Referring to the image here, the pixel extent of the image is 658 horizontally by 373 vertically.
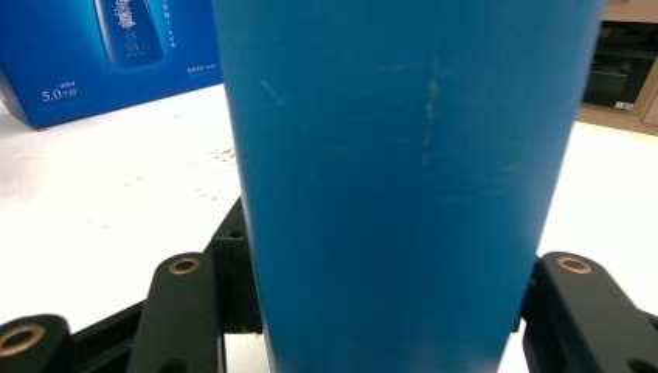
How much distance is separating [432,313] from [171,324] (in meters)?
0.044

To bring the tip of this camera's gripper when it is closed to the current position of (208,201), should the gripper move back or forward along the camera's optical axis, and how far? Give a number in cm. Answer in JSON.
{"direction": "forward", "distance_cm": 12.6}

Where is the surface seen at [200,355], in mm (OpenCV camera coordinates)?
(-19, 25, 50)

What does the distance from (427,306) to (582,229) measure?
20.9 cm

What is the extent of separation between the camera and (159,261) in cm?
18.8

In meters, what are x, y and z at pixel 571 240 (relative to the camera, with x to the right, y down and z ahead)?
(0.146, 0.032, 0.200)

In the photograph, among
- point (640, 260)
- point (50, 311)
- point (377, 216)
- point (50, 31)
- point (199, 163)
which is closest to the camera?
point (377, 216)

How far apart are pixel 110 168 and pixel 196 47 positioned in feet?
0.825

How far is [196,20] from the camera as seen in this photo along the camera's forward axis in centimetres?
44.9

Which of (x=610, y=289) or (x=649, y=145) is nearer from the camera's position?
(x=610, y=289)

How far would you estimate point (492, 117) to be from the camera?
0.134 feet

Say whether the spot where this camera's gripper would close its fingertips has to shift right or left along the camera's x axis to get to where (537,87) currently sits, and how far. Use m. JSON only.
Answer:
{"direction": "right", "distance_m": 0.016}

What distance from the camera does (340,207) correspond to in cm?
4.8

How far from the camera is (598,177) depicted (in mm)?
261

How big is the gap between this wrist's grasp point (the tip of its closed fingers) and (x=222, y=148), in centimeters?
23.1

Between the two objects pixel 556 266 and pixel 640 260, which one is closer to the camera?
pixel 556 266

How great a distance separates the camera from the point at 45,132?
0.354 m

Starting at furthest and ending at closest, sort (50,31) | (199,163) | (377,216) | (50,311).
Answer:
(50,31) > (199,163) > (50,311) > (377,216)

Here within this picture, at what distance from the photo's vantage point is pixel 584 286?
0.212 feet

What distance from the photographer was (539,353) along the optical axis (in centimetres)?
6.8

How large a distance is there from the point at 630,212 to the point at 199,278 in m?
0.275

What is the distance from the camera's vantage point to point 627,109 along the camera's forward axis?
1904 millimetres

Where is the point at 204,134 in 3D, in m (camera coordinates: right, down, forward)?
(-0.126, -0.052, 0.342)

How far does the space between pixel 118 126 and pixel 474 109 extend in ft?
1.348

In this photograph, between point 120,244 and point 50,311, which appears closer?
point 50,311

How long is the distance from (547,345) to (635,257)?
0.582 feet

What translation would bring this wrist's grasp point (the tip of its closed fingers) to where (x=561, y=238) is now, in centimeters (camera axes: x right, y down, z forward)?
(13.2, 2.5, 9.0)
